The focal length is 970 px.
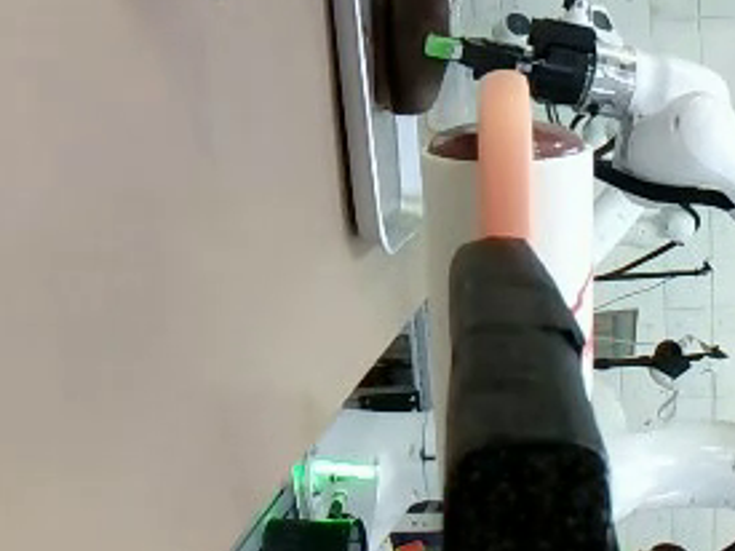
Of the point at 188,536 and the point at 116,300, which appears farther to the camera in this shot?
the point at 188,536

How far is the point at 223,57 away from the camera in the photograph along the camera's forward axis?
0.600 meters

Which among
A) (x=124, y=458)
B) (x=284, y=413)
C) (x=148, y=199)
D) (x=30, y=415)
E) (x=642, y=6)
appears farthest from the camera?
(x=642, y=6)

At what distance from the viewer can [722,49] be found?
3606mm

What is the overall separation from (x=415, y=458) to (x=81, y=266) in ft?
2.581

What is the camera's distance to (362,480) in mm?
1134

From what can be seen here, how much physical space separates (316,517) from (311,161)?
0.500 meters

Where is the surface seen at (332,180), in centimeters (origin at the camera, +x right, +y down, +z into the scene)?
(-3.1, -8.4, 85.4)

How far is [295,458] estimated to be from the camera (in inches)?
27.57

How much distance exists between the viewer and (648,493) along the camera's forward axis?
1082 mm

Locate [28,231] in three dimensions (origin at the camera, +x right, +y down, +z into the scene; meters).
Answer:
(-0.139, -0.018, 0.381)

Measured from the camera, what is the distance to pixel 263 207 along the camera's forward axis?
66.5 cm

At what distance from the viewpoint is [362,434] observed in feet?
3.825

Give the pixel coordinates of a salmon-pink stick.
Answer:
(506,153)

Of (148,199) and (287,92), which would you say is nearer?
(148,199)

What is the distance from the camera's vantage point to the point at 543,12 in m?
3.775

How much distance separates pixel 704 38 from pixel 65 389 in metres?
3.670

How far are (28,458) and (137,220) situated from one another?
15.1 centimetres
